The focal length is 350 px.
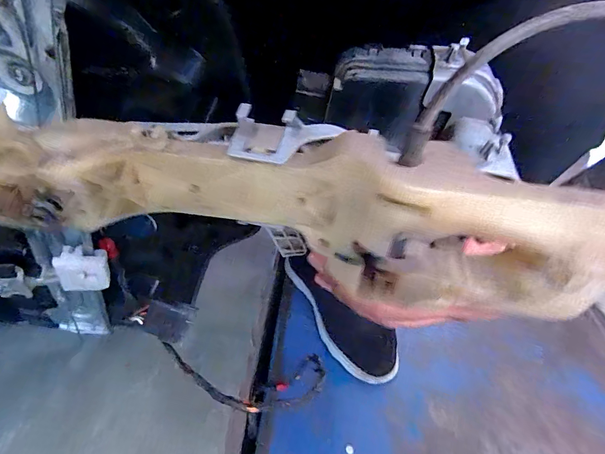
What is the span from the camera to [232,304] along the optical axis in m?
0.61

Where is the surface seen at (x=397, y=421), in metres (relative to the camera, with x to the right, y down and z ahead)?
(0.125, 0.258, 0.477)

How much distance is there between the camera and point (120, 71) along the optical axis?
19.6 cm

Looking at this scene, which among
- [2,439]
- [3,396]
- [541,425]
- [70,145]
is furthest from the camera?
[541,425]

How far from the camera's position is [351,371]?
523mm

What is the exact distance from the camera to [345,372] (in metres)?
0.52

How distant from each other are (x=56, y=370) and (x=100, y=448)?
0.14m

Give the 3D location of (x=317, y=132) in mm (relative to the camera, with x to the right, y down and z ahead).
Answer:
(6, -40, 151)

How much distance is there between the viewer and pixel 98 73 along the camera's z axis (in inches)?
7.50

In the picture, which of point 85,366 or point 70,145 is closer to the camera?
point 70,145

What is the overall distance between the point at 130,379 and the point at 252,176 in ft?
1.53

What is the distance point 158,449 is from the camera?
0.42m

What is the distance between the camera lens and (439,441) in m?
0.47

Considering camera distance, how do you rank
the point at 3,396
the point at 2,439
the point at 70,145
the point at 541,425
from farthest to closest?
the point at 541,425 > the point at 3,396 > the point at 2,439 > the point at 70,145

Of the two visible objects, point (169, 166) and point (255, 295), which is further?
point (255, 295)

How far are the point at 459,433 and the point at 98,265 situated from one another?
48.8 cm

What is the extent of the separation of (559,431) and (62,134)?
2.172 ft

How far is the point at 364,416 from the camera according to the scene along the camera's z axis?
18.88 inches

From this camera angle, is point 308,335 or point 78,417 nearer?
point 78,417

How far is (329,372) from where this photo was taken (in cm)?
51.8

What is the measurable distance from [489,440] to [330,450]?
0.705 feet

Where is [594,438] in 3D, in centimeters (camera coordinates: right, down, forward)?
(39.1, 28.4, 49.4)

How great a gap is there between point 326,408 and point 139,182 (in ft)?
1.42
